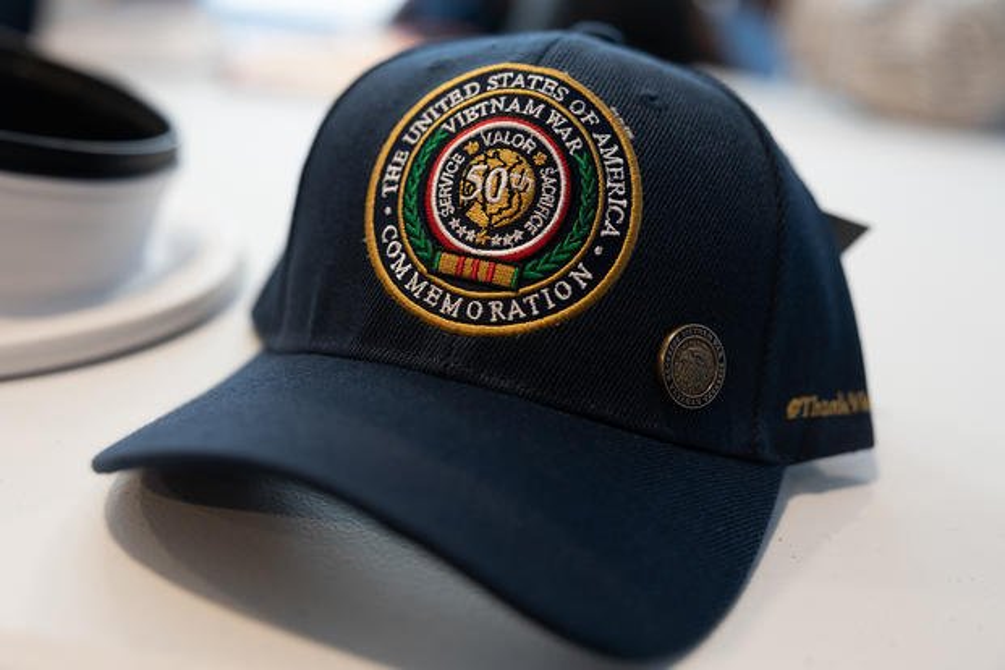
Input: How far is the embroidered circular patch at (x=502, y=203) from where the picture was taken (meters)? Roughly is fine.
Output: 0.44m
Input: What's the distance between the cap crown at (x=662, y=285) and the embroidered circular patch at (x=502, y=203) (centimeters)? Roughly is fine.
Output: 5cm
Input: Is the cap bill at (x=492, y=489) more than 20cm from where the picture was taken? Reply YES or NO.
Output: YES
